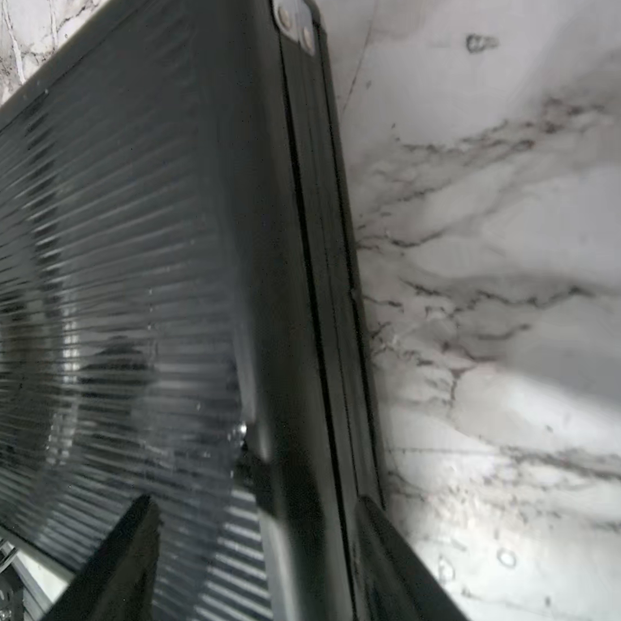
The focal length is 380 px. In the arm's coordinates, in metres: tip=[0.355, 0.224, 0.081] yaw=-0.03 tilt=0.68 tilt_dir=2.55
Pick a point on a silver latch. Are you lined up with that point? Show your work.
Silver latch: at (290, 9)
Going straight down, the gripper lands at: (267, 521)
Offset right in the picture ~ -0.007 m, ignoring height (the point only appears right of the landing spot because of the viewpoint)
Offset up in the picture ~ 0.124 m
Picture right, in the arm's axes = (cos(yaw), sin(yaw)) = (cos(-0.03), sin(-0.03)) = (1.000, -0.030)
Picture up, in the arm's axes = (-sin(yaw), cos(yaw)) = (0.030, 1.000)
Move = offset right * picture right + offset up * picture up = -0.007 * (1.000, -0.030) + 0.124 * (0.030, 1.000) = (-0.003, 0.124) m
Goal = tip + move = (0.355, 0.224) + (-0.003, 0.124) = (0.352, 0.348) m
Length of the move = sqrt((-0.003)**2 + 0.124**2) = 0.124 m
Lined up (within 0.02 m)? 0.124 >= 0.02, so no
